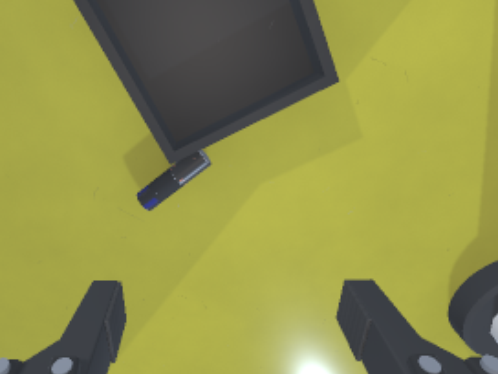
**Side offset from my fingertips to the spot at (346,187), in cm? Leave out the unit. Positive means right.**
+8.6

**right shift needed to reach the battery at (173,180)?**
No.

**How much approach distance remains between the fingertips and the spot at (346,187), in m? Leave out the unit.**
0.113

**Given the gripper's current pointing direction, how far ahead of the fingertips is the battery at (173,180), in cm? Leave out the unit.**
9.8

